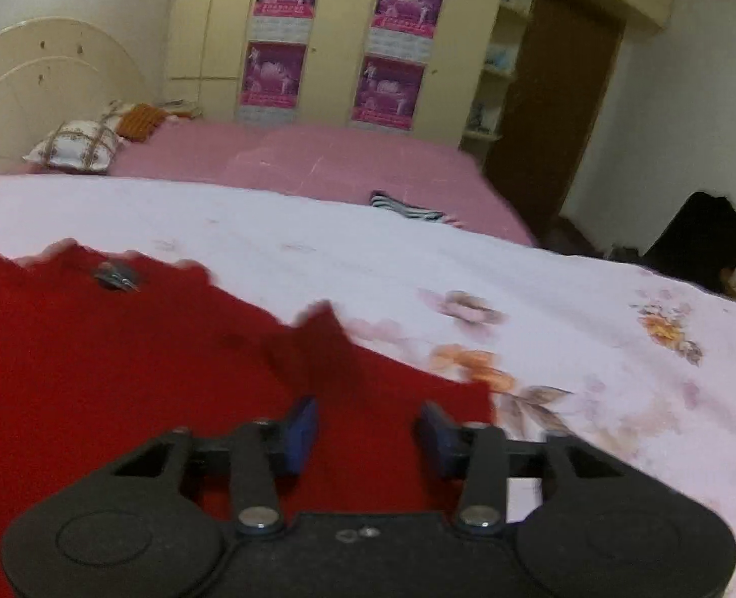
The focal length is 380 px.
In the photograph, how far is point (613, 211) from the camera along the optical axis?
94.24 inches

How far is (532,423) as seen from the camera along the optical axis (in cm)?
18.1

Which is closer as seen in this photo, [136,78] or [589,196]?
[136,78]

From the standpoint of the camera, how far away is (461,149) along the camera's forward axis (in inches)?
100.50

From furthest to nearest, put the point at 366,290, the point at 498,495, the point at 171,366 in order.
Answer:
1. the point at 366,290
2. the point at 171,366
3. the point at 498,495

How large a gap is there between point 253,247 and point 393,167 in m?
1.11

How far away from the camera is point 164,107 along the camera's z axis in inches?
78.54

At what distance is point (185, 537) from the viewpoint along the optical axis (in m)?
0.04

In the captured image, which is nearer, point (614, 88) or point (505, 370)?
point (505, 370)

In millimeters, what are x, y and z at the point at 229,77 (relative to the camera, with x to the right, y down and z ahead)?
(-901, -1464, 2031)

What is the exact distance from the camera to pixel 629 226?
2.20m

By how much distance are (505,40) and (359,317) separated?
286.1cm

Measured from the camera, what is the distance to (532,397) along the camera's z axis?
0.643 feet

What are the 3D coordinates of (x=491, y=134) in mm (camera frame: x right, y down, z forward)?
(912, -1243, 2516)

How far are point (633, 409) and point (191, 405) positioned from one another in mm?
255

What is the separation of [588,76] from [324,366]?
3.29m

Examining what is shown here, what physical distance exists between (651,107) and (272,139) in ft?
8.53

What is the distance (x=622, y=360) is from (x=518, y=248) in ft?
0.52

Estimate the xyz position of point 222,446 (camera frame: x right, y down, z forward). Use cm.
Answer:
(-3.8, 3.7, 8.6)

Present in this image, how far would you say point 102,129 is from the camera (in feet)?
3.64

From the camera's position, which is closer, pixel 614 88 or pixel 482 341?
pixel 482 341

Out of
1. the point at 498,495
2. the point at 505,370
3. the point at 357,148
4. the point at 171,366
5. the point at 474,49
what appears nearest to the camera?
the point at 498,495

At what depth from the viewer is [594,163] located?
2617mm
